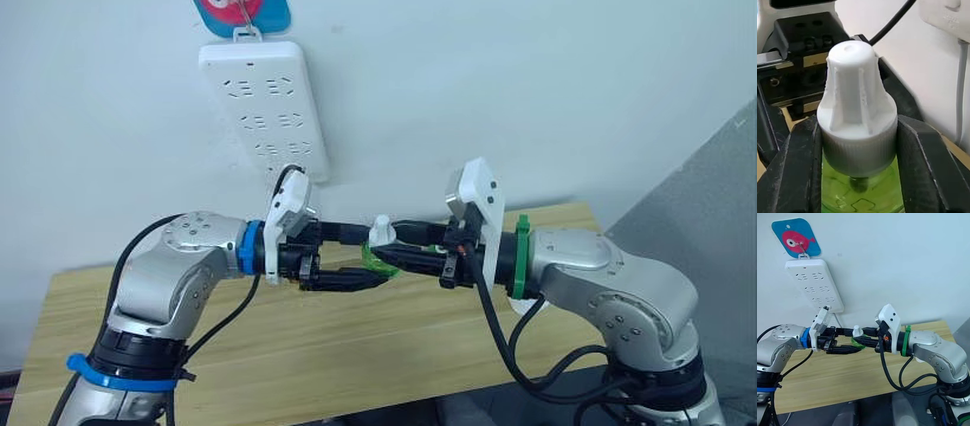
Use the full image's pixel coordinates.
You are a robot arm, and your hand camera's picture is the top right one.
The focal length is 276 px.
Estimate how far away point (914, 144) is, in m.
0.078
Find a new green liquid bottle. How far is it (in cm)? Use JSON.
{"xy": [857, 198], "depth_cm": 10.1}
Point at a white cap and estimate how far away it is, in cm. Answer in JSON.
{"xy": [856, 97], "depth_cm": 8.0}
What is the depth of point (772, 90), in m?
0.149
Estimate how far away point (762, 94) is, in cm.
13.9
